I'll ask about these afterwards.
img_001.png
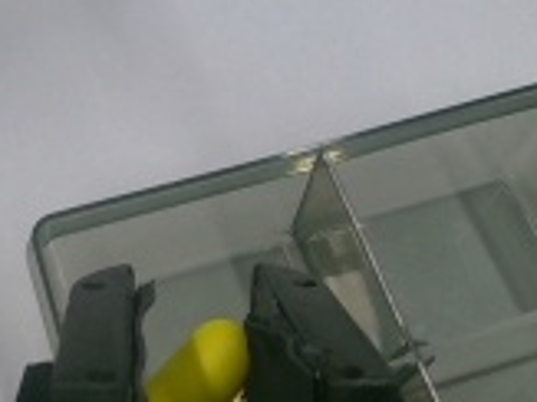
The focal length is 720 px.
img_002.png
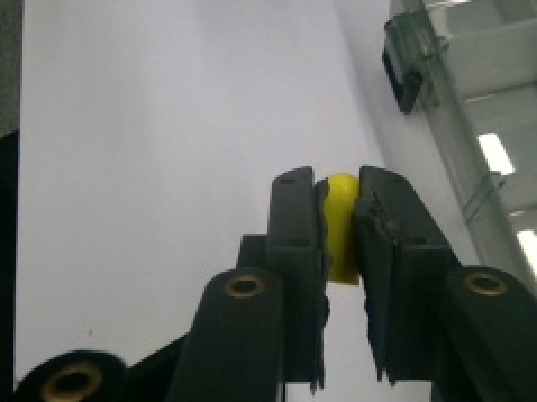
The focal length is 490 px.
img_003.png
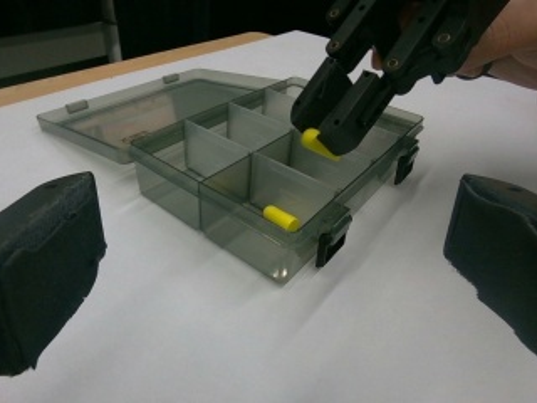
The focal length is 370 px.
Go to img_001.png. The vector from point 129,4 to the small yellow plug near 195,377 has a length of 168 mm.
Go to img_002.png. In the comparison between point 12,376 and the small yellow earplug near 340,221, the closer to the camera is the small yellow earplug near 340,221.
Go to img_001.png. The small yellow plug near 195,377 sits 89 mm from the camera.
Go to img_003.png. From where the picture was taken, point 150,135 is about 241 mm away.
